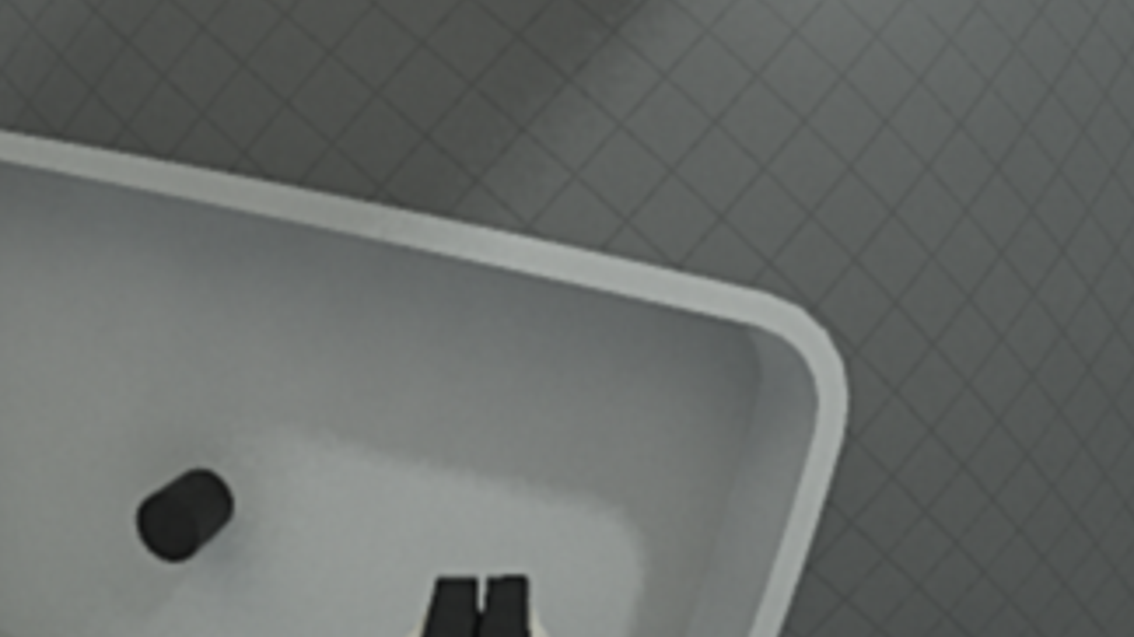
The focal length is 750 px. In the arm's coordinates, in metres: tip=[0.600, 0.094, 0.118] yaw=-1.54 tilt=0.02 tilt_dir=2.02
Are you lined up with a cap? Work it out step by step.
Cap: pixel (183, 516)
Going straight down, the gripper lands at: (503, 487)
Gap right in the image ≈ -0.088 m
Gap up in the image ≈ -0.002 m
Image right, in the arm's axes = (cos(yaw), sin(yaw)) = (cos(-1.54), sin(-1.54)) = (0.031, -1.000)
Image up, in the arm's axes = (-sin(yaw), cos(yaw)) = (1.000, 0.031)
Move = gap right * image right + gap up * image up = -0.088 * (0.031, -1.000) + (-0.002) * (1.000, 0.031) = (-0.005, 0.088) m
Target = tip + move = (0.600, 0.094) + (-0.005, 0.088) = (0.595, 0.182) m
Length of the move = sqrt((-0.005)^2 + 0.088^2) = 0.088 m
Lined up (within 0.02 m)? 0.088 >= 0.02, so no
